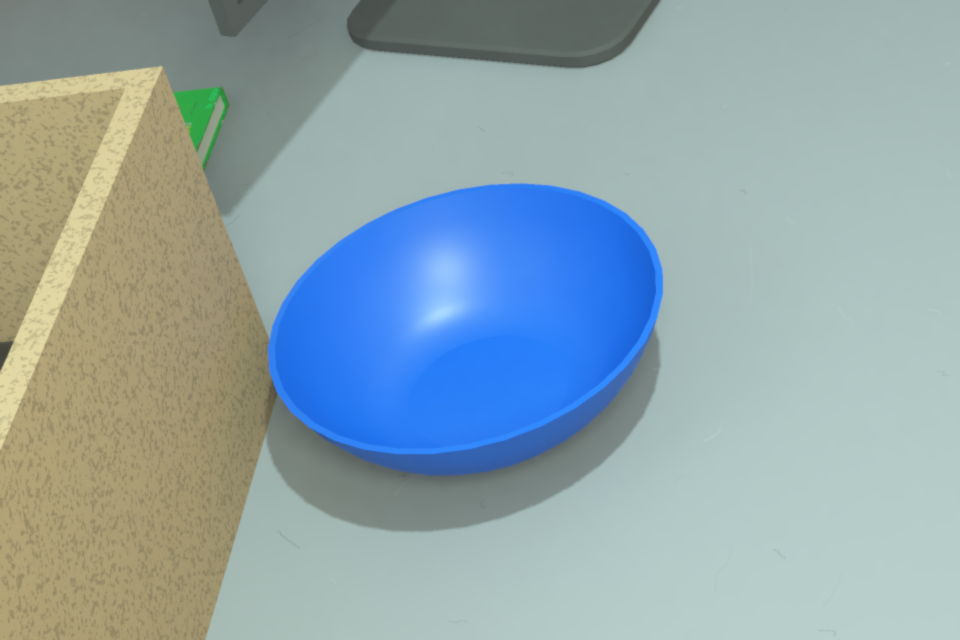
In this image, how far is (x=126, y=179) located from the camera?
0.789 metres

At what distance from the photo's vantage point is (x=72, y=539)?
0.719 m

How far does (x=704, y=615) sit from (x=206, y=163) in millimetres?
427

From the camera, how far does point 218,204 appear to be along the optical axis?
1.054m

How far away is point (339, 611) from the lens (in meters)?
0.821

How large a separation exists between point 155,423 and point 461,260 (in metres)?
0.191

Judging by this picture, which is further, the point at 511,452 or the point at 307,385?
the point at 307,385

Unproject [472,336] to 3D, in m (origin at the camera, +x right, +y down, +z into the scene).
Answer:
(-0.003, 0.007, 0.923)

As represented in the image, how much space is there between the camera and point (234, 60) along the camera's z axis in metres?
1.156

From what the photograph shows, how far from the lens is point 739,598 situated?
77.9cm

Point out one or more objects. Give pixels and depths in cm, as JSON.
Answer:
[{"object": "bowl", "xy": [468, 327], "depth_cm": 92.7}]

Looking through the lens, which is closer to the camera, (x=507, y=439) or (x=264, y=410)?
(x=507, y=439)

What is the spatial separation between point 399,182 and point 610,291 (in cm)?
17.6

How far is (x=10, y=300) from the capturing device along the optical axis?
0.914 metres

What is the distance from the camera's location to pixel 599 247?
2.959ft

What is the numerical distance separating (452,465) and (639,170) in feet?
0.782

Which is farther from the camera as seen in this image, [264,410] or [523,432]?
[264,410]

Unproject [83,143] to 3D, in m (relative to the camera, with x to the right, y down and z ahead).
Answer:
(-0.162, -0.072, 0.848)
